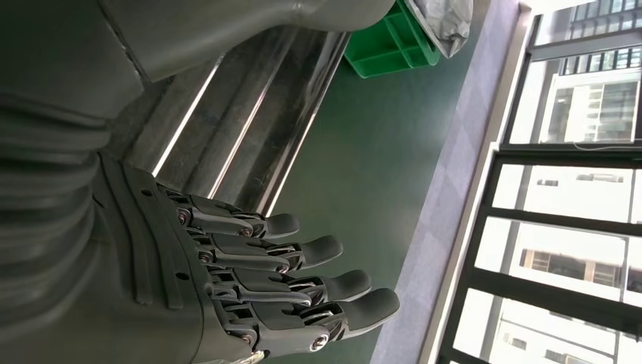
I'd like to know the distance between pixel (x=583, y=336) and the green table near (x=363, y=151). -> ~8.2 feet
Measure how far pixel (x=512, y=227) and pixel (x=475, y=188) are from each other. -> ~1.4 feet
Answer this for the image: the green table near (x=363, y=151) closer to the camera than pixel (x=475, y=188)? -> Yep
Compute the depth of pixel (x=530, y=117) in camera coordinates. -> ~10.0 feet
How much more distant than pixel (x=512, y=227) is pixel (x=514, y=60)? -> ~1.4 feet
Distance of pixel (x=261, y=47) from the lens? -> ~0.9 feet
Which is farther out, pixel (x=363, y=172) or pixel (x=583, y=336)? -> Pixel (x=583, y=336)
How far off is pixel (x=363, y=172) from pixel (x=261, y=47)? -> ~0.9 feet
